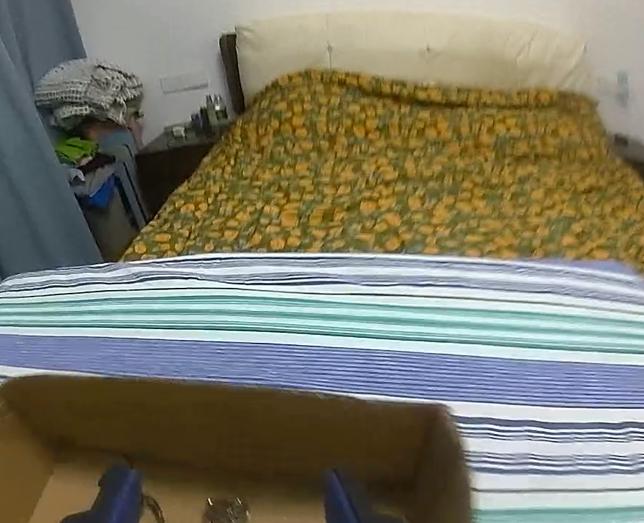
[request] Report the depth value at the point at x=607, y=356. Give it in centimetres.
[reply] 33.9 centimetres or so.
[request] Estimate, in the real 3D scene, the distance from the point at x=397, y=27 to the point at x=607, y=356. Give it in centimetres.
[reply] About 182.2 centimetres.
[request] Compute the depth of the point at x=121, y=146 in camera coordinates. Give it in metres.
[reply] Approximately 2.004 metres.
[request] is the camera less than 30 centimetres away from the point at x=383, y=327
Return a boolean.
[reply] false
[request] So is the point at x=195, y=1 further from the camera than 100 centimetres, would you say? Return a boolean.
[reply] true
